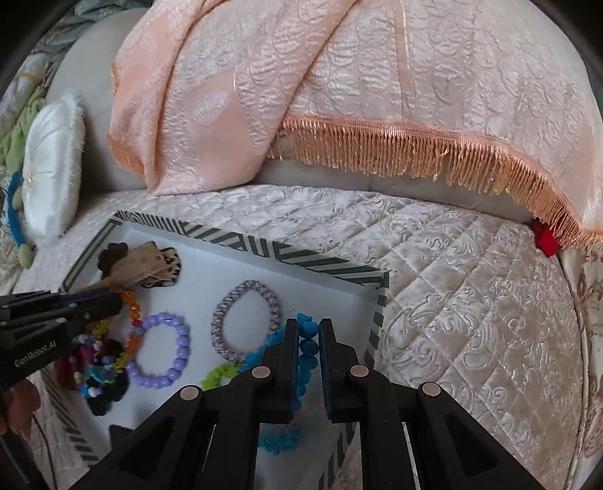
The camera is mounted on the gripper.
Pixel (269, 167) sits 25.4 cm from the camera.
In the depth comparison of pixel (476, 172) and pixel (309, 389), the closer one is pixel (309, 389).
In camera coordinates, pixel (225, 404) has a depth of 6.0 cm.
In camera coordinates, pixel (279, 394) has a depth of 7.1 cm.
Pixel (269, 167) and pixel (349, 448) sit about 27.2 cm from each other.
Of the pair pixel (349, 448) and pixel (373, 316), the one farther out is pixel (373, 316).
